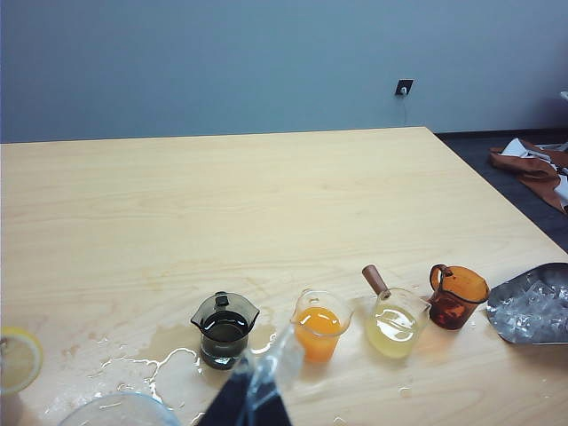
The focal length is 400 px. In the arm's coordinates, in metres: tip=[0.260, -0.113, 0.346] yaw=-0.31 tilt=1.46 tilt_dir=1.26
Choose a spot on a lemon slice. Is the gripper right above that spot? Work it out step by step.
Lemon slice: at (18, 359)
Spot straight below the gripper: below the image
Offset right in the image ≈ -0.184 m
Offset up in the image ≈ 0.130 m
Image right, in the arm's axes = (cos(yaw), sin(yaw)) = (cos(-0.31), sin(-0.31)) = (0.952, -0.305)
Image up, in the arm's axes = (-sin(yaw), cos(yaw)) = (0.305, 0.952)
Move = offset right * image right + offset up * image up = -0.184 * (0.952, -0.305) + 0.130 * (0.305, 0.952) = (-0.136, 0.180) m
New position = tip + move = (0.260, -0.113) + (-0.136, 0.180) = (0.124, 0.067) m
Distance to move = sqrt((-0.136)^2 + 0.180^2) = 0.226 m
Lined up (within 0.02 m)? 0.226 >= 0.02, so no
